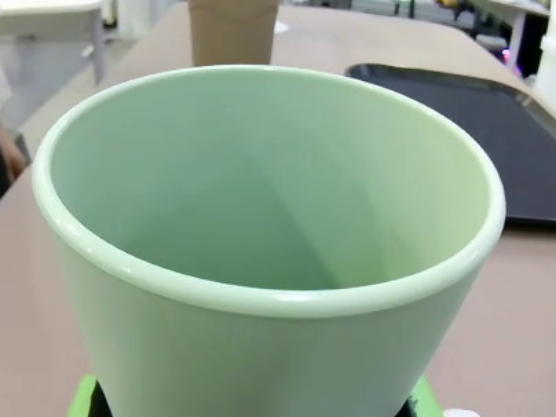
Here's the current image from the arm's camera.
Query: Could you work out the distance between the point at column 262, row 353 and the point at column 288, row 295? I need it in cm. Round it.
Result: Approximately 1 centimeter.
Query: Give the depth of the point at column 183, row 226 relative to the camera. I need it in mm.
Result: Looks like 126 millimeters.
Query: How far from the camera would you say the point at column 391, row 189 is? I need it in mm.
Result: It's 112 millimeters away.
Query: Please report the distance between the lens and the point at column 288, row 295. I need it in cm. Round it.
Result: I'd say 6 centimeters.
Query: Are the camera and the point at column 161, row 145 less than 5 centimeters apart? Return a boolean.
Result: False
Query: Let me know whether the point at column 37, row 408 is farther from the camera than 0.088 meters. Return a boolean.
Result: True
